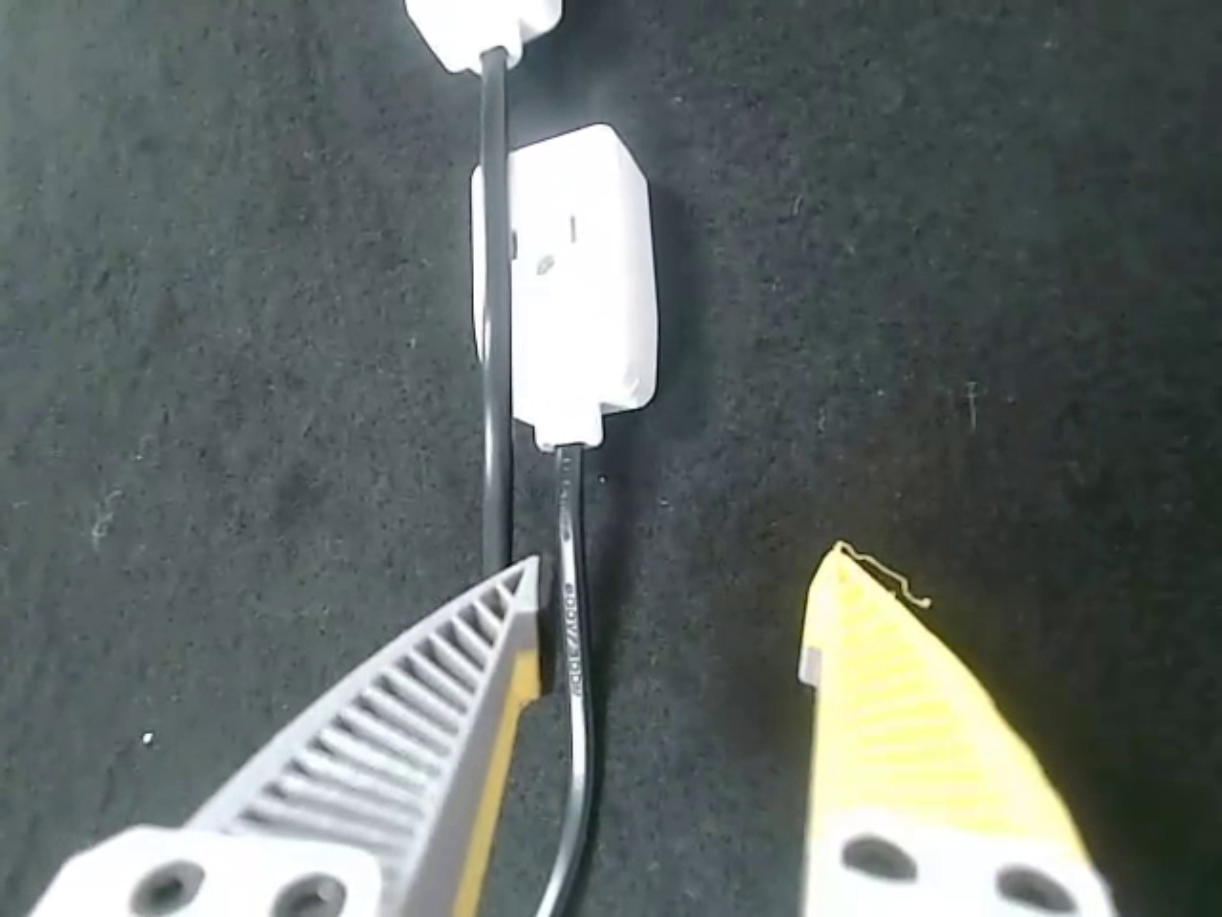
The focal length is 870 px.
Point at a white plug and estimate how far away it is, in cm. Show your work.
Location: (579, 191)
Edges: (582, 129), (586, 446)
Span in the image = sqrt((586 - 582)^2 + (446 - 129)^2) = 317 px
Real span: about 5.6 cm
Depth = focal length * real span / span in the image = 870 * 5.6 / 317 = 15.4 cm
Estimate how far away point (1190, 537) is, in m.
0.127
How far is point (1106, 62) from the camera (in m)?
0.145
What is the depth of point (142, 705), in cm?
19.2
